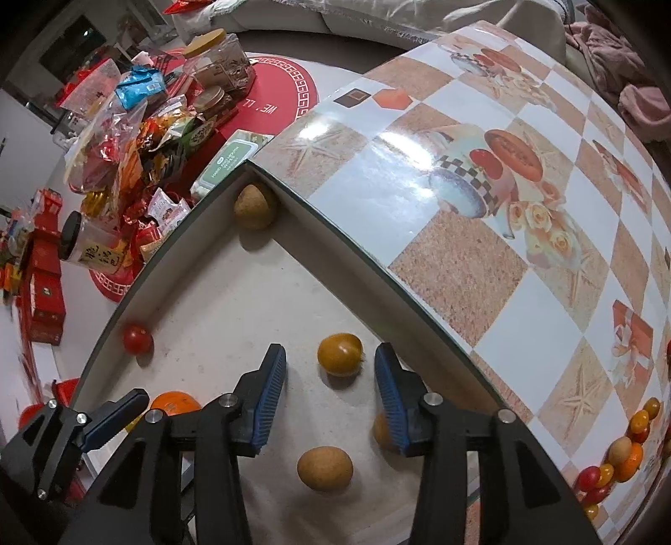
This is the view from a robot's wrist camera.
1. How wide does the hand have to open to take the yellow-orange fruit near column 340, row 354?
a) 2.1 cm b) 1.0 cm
a
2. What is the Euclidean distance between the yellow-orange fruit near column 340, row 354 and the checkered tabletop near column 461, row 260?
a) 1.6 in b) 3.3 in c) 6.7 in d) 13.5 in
b
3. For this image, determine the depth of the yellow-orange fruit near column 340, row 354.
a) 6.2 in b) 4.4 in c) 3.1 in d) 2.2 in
b
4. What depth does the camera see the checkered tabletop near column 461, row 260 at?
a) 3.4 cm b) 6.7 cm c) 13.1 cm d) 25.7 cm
c
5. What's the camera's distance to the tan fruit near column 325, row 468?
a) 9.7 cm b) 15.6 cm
a
